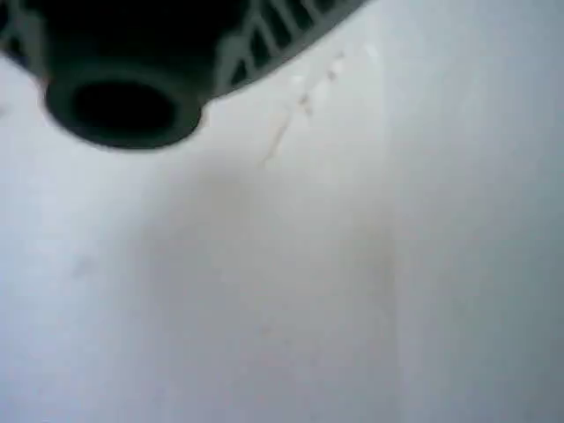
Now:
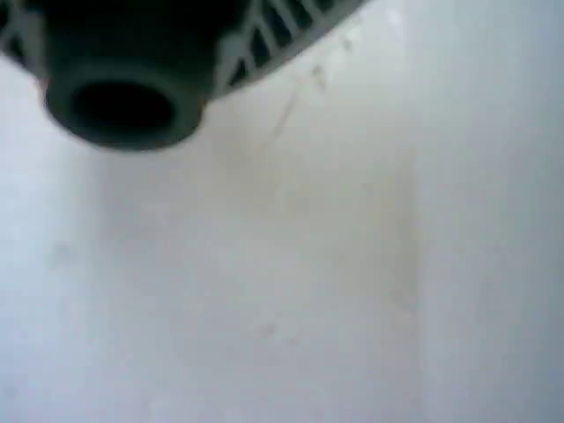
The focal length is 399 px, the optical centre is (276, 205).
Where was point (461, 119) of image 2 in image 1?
[436, 121]
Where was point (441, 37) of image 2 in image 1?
[416, 48]
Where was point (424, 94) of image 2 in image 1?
[402, 99]
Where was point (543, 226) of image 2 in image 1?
[514, 216]
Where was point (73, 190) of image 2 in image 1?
[90, 190]
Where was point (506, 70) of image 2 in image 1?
[476, 77]
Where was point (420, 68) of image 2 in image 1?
[398, 76]
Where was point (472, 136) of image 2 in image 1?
[447, 136]
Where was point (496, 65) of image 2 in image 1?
[467, 72]
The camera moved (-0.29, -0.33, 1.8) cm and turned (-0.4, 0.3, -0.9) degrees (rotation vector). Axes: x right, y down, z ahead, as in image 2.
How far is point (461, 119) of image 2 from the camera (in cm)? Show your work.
Match in image 1: (436, 121)
Lens distortion: small
Corrected for the turn = (436, 121) rotated by (0.4, -0.3, 0.9) degrees = (435, 121)
Shift in x = 435 − 461 = -26 px
Pixels from centre = 435 − 276 = 159 px
Depth = (focal length × move right − pixels from centre × move ahead) ÷ shift = (399 × (-0.29) − 159 × 1.8) ÷ (-26) = (-115.71 − 286.2) ÷ (-26) = -401.91 ÷ (-26) = 15.5 cm
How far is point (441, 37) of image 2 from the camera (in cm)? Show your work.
Match in image 1: (416, 48)
Lens distortion: small
Corrected for the turn = (416, 48) rotated by (0.4, -0.3, 0.9) degrees = (417, 47)
Shift in x = 417 − 441 = -24 px
Pixels from centre = 417 − 276 = 141 px
Depth = (focal length × move right − pixels from centre × move ahead) ÷ shift = (399 × (-0.29) − 141 × 1.8) ÷ (-24) = (-115.71 − 253.8) ÷ (-24) = -369.51 ÷ (-24) = 15.4 cm
